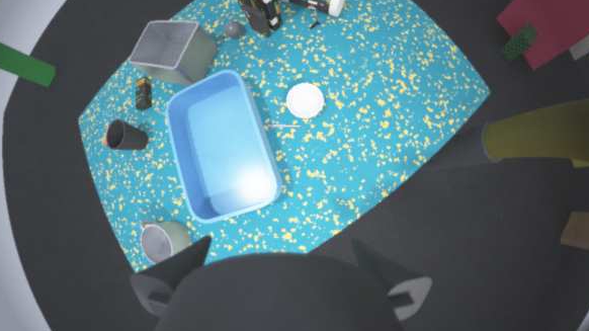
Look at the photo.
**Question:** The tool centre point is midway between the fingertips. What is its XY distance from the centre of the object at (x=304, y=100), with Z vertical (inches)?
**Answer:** 7.0

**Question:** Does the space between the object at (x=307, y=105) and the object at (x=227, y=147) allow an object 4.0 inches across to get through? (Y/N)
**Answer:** N.

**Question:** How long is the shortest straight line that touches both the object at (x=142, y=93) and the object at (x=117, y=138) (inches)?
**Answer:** 1.8

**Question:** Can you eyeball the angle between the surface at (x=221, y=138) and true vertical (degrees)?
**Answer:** 90

